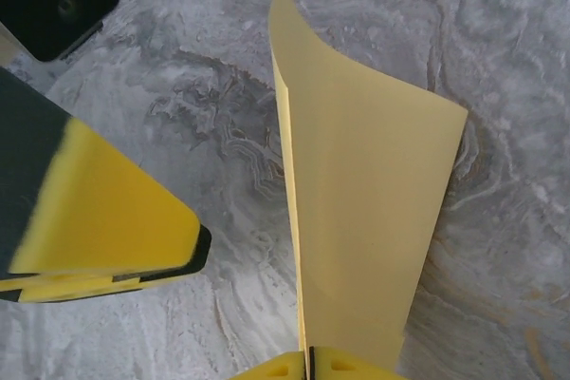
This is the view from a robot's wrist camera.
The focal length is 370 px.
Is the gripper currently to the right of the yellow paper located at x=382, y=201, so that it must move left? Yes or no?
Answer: No.
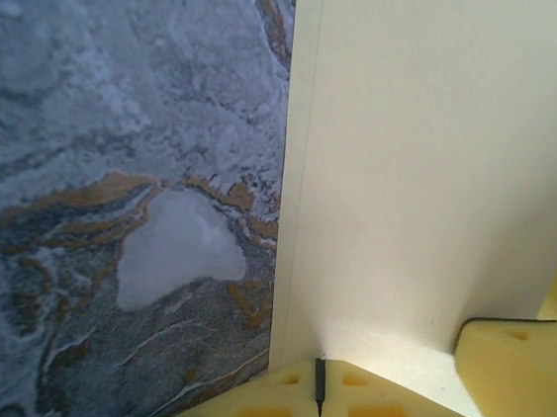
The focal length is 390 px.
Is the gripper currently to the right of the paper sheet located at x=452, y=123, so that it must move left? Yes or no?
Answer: No.
